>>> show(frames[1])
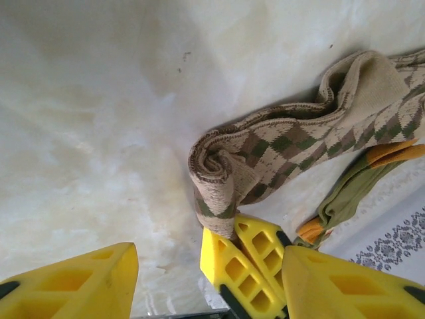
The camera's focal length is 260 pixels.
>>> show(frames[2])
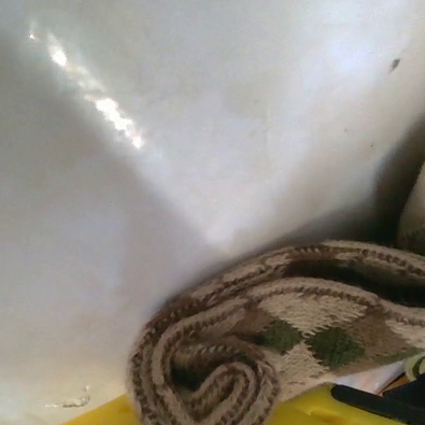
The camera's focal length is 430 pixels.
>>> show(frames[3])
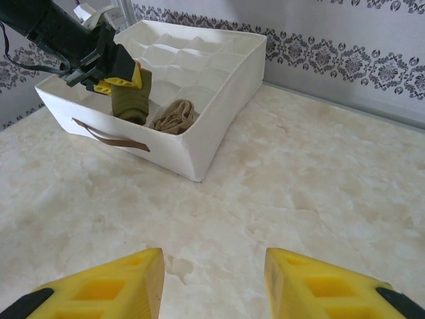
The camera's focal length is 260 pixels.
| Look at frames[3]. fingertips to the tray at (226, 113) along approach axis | 36.6 centimetres. |
